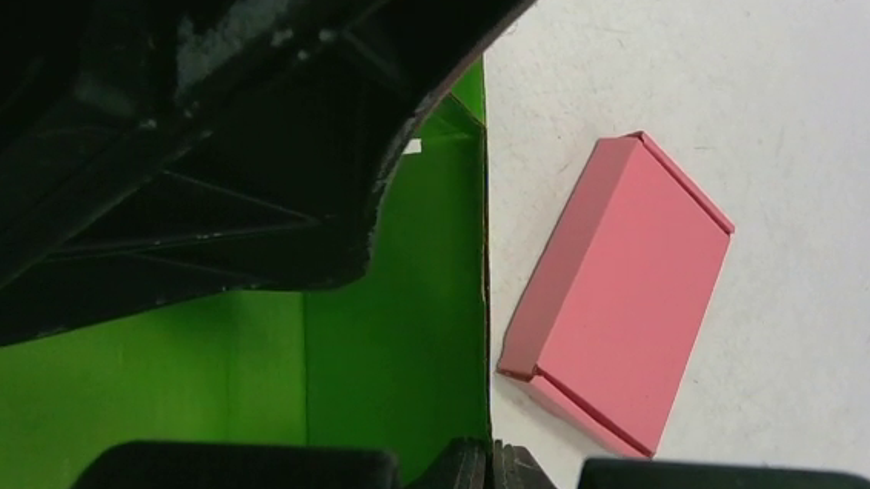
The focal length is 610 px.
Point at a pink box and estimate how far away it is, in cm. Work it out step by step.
Pixel: (614, 305)
Edges: (571, 420), (665, 156)
Span in pixels = sqrt((665 - 571)^2 + (420 - 156)^2) = 280 px
True span: about 12.5 cm
Distance = focal length * true span / span in pixels = 610 * 12.5 / 280 = 27.2 cm
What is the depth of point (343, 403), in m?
0.169
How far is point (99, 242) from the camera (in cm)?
7.8
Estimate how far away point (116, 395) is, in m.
0.150
